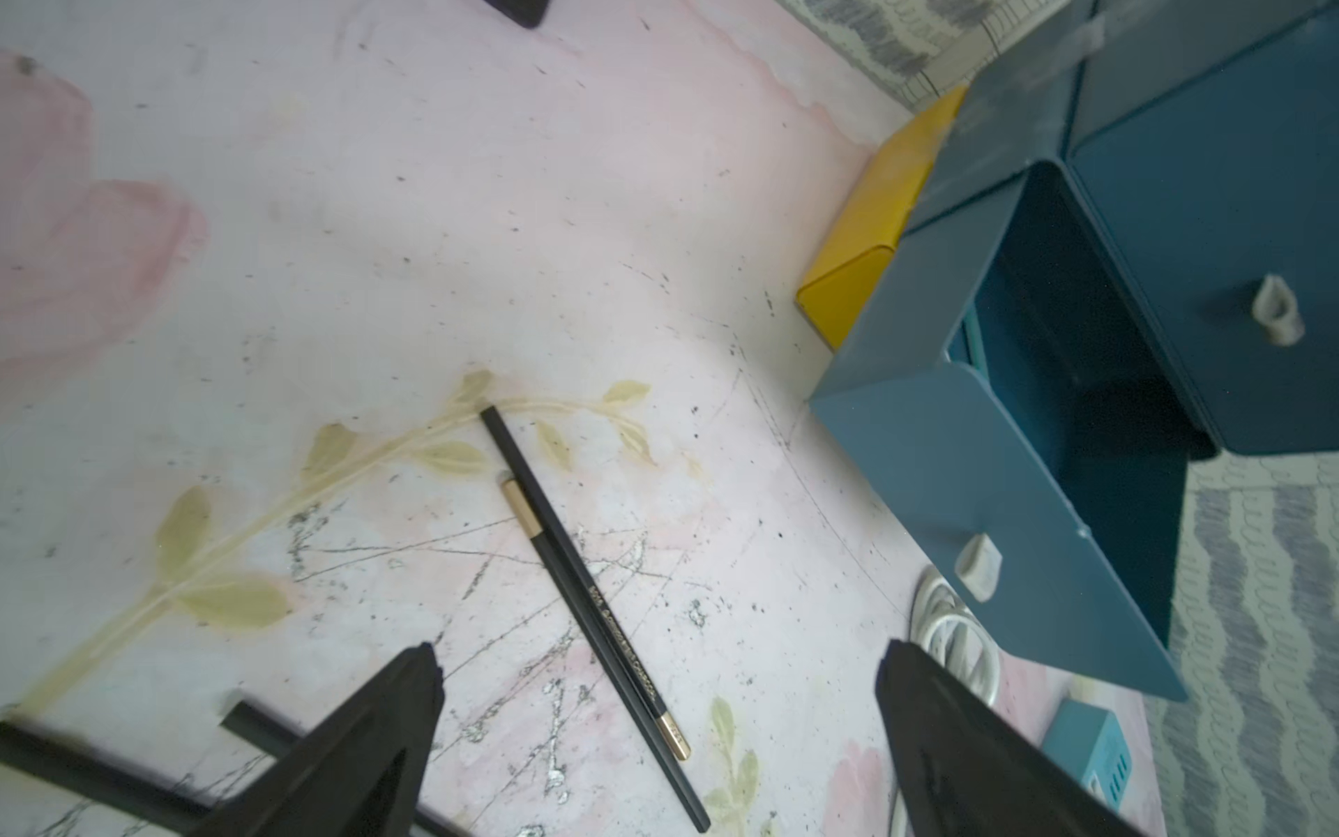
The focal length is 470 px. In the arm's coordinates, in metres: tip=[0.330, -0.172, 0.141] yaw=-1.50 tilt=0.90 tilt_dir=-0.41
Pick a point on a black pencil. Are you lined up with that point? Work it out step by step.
Black pencil: pixel (583, 593)
Spot straight below the gripper: (512, 616)
Error right in the image ≈ 0.029 m
Error up in the image ≈ 0.007 m
Image right, in the arm's axes = (cos(yaw), sin(yaw)) = (cos(-1.50), sin(-1.50)) = (0.071, -0.997)
Image up, in the arm's axes = (-sin(yaw), cos(yaw)) = (0.997, 0.071)
Move = error right * image right + error up * image up = 0.029 * (0.071, -0.997) + 0.007 * (0.997, 0.071) = (0.009, -0.028) m
Goal = tip + move = (0.330, -0.172) + (0.009, -0.028) = (0.339, -0.200) m
Distance to move = sqrt(0.009^2 + (-0.028)^2) = 0.029 m
Lined up (within 0.02 m)? 0.029 >= 0.02, so no
